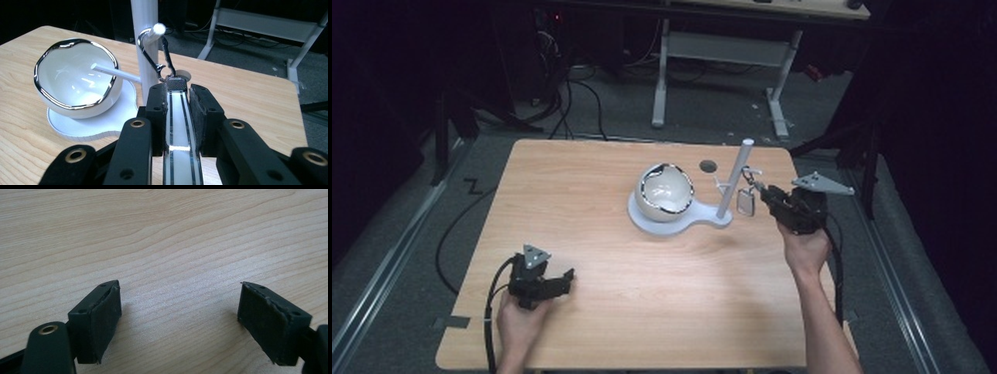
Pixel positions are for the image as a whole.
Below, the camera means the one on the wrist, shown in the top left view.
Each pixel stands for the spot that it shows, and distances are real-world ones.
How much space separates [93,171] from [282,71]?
1732 mm

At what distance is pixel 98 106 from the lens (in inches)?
10.12

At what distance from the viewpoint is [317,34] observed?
48.01 inches

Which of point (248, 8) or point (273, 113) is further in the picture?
point (248, 8)

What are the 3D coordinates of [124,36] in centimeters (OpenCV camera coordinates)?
(-40.6, -58.8, 174.1)

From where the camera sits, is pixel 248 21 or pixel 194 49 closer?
pixel 248 21

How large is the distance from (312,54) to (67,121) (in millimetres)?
2115

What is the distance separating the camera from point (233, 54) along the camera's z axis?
5.215 feet

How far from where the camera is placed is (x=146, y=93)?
18.1 cm

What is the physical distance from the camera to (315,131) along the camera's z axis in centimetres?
100.1

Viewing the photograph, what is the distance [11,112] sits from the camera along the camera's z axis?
0.324 meters

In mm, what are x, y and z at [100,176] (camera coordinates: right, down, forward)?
(-23, 31, 62)

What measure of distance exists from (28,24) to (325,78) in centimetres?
221.9

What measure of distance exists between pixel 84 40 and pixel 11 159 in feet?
0.714

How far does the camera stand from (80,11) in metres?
1.302

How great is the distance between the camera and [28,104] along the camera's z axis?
13.31 inches
